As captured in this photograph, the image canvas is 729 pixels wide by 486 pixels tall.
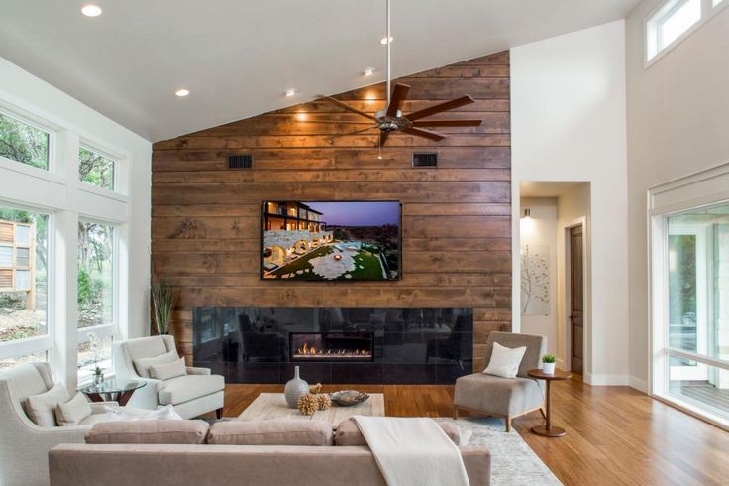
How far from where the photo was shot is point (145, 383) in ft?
16.0

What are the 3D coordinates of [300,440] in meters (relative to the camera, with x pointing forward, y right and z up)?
(2.68, -0.31, -0.95)

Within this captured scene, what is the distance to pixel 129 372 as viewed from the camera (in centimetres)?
522

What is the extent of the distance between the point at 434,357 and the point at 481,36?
390 cm

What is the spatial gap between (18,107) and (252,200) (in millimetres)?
2961

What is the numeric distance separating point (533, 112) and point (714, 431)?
408 centimetres

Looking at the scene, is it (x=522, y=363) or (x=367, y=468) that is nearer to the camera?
(x=367, y=468)

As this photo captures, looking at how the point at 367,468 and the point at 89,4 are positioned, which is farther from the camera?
the point at 89,4

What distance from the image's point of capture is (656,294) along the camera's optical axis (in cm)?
636

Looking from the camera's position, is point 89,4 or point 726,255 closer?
point 89,4

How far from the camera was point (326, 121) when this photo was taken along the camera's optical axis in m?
7.18

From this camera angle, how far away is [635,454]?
4.38m

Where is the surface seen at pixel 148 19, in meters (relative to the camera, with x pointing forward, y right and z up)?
(4.33, -1.68, 1.73)

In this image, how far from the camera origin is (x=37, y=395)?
3.64 meters

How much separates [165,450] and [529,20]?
19.3 feet

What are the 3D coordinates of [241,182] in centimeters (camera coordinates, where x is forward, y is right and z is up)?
(720, -159, 78)

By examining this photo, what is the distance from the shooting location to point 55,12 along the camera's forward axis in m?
3.93

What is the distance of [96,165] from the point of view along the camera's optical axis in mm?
6117

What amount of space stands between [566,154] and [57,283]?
5.94 m

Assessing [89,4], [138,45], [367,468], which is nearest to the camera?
[367,468]

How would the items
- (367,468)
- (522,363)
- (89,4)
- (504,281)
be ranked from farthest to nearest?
(504,281) > (522,363) > (89,4) > (367,468)

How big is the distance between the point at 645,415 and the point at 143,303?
5.80 metres

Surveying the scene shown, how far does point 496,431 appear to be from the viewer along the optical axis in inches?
197
